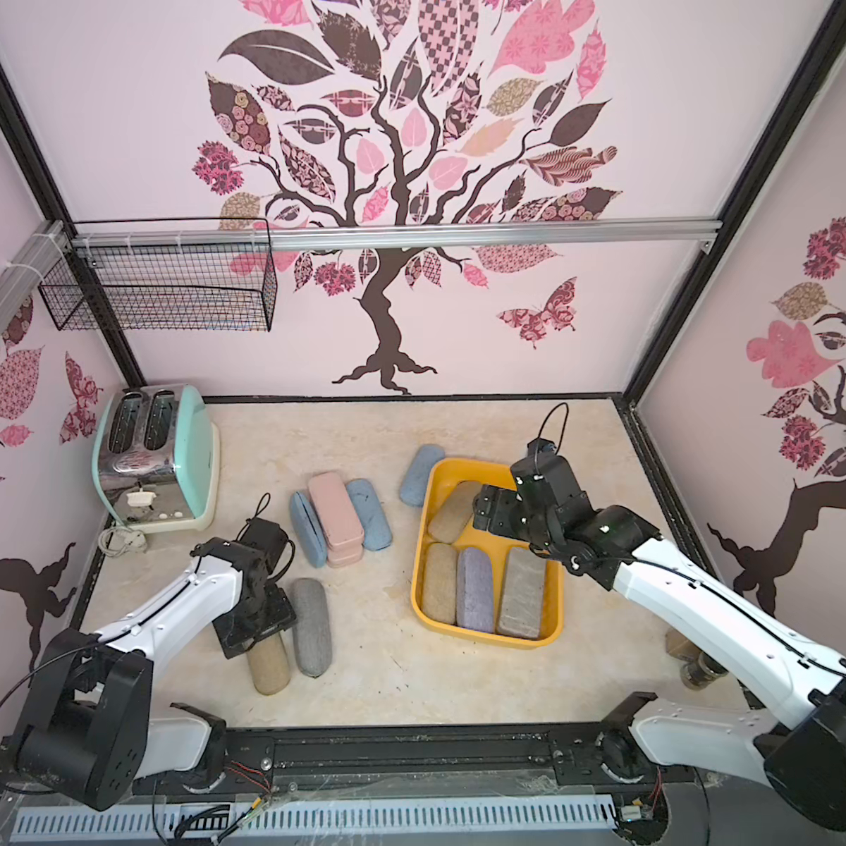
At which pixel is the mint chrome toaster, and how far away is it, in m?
(155, 450), 0.896 m
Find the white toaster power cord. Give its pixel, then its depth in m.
(114, 541), 0.990 m
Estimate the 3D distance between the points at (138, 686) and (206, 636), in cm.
47.0
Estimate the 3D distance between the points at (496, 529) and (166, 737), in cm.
47.6
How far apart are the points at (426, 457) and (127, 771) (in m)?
0.77
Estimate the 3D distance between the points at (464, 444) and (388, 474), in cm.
19.4
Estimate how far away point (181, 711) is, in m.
0.66
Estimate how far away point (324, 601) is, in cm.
90.4
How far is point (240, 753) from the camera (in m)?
0.75
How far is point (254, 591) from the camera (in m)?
0.66
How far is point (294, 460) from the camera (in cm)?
112.9
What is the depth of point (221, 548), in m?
0.64
